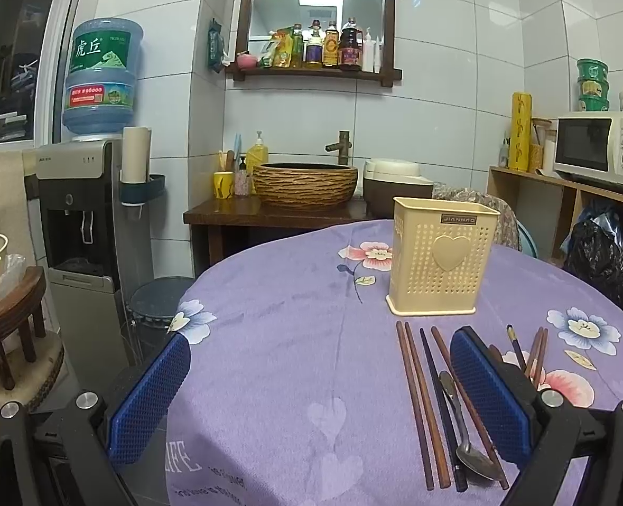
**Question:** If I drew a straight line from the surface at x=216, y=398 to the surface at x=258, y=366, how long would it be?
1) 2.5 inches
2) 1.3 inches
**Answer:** 1)

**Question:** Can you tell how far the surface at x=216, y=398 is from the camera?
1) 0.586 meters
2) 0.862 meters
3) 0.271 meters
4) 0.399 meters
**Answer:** 3)

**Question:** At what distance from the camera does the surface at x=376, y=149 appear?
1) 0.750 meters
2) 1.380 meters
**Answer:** 2)

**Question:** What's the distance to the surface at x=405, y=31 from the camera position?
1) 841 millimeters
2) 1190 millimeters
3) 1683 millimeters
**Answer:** 2)

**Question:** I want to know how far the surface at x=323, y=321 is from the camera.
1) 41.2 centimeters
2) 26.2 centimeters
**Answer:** 1)

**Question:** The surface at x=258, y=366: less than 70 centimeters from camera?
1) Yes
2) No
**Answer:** 1)

